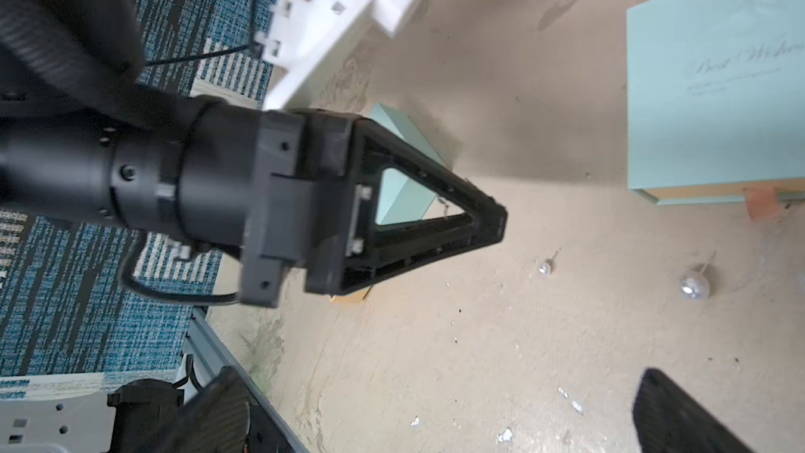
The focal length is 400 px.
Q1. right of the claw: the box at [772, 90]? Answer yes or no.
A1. yes

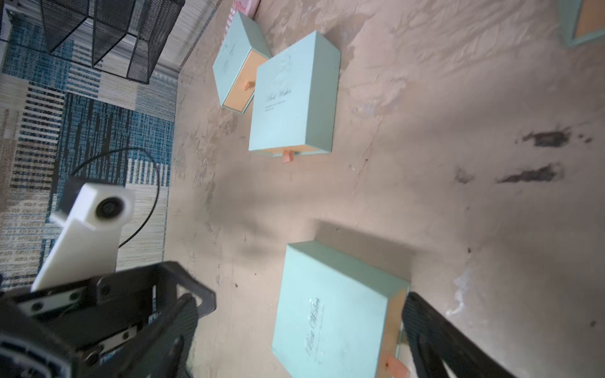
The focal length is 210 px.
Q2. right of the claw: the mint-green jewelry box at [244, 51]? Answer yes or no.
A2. no

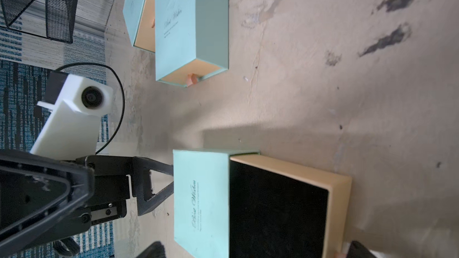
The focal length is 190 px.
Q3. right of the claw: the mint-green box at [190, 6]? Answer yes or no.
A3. no

